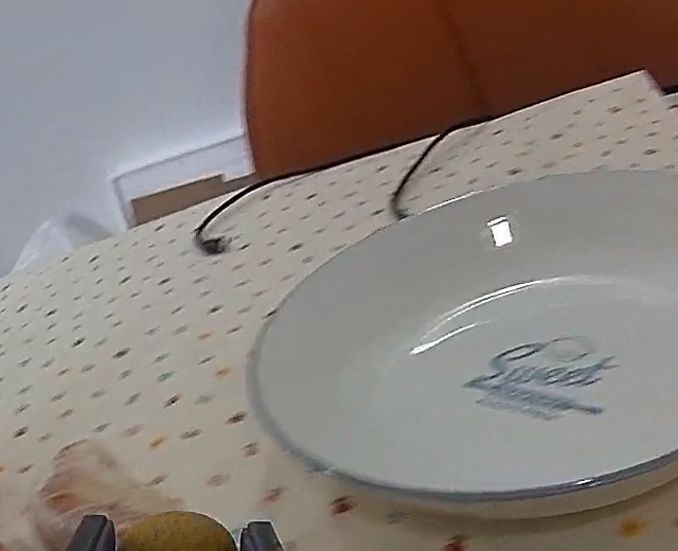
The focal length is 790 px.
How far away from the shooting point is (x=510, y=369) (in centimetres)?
28.7

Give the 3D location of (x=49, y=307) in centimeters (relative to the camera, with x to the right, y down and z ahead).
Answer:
(-19.9, 2.1, 52.0)

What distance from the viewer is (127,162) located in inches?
71.51

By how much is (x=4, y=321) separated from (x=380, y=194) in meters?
0.28

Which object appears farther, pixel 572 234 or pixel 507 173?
pixel 507 173

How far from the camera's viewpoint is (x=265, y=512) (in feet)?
0.85

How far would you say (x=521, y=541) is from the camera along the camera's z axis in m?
0.21

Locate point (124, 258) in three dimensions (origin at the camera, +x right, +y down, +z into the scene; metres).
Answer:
(-0.156, -0.014, 0.564)

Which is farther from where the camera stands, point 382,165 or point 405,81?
point 405,81

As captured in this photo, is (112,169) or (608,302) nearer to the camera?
(608,302)

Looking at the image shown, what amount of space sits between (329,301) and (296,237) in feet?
0.56

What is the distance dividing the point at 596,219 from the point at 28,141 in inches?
67.80

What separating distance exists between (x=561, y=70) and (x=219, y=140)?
1179 mm

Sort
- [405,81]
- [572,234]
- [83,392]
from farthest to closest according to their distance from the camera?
1. [405,81]
2. [83,392]
3. [572,234]

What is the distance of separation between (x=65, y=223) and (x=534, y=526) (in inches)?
68.62

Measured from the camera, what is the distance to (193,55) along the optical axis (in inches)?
67.60

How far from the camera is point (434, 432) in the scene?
0.27 meters

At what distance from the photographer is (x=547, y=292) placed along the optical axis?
321 mm

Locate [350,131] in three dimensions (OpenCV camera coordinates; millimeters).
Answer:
(12, -125, 685)

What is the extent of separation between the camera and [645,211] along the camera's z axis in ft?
1.03

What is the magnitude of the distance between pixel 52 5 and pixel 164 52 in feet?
0.94

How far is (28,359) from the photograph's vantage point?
0.45 m

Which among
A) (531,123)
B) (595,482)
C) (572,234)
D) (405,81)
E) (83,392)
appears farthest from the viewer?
(405,81)
